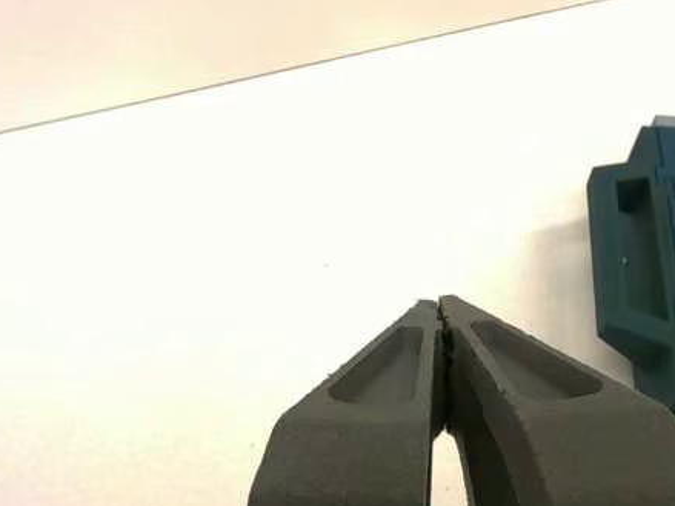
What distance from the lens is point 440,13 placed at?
599 mm

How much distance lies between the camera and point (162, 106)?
1.954ft

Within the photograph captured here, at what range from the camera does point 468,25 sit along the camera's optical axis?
0.619 m

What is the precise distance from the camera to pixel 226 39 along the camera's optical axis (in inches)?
22.46

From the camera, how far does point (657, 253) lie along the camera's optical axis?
0.401 metres

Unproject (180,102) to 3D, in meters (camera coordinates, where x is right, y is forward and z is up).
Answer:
(-0.137, 0.597, 0.135)

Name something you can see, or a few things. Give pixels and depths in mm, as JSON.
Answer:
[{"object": "worktop", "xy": [208, 346], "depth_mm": 474}]

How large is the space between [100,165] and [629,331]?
42.8 cm

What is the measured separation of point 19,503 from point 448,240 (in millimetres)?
328

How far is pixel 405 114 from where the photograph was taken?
22.39 inches

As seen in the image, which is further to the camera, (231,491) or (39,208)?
(39,208)

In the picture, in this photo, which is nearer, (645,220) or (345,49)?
(645,220)

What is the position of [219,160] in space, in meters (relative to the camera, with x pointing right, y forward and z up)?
(-0.096, 0.559, 0.077)

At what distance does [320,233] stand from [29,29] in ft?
0.895

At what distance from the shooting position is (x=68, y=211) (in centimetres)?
54.4

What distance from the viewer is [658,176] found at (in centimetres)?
42.4

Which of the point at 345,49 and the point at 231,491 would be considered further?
the point at 345,49

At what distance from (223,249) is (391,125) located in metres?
0.177
